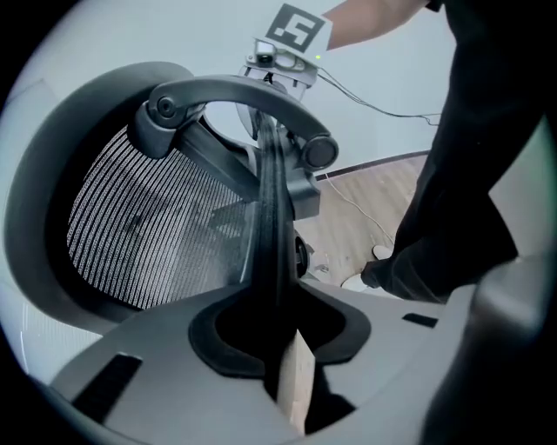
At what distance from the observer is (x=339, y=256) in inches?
37.16

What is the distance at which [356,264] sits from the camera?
0.87m

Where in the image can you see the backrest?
[157, 228]

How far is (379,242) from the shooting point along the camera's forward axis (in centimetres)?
88.4

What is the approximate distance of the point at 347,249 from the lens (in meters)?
0.95

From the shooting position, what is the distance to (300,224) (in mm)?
1202

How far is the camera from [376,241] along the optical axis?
89.7 cm

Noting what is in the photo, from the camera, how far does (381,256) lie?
81.9cm
